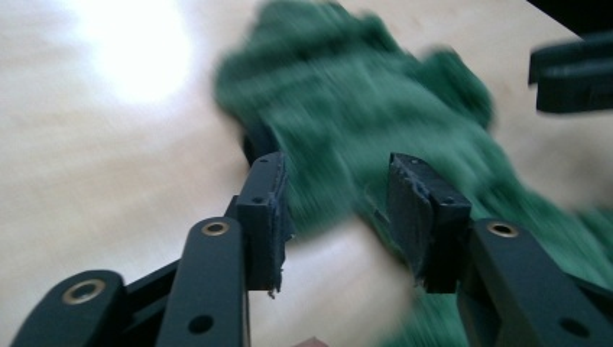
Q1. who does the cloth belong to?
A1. can't tell from the photo

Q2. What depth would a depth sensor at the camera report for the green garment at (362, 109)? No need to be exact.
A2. 175 millimetres

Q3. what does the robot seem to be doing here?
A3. it looks like it's reaching down with an open gripper to pick up or move some cloth.

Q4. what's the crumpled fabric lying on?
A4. it's lying on a light, wood-like surface.

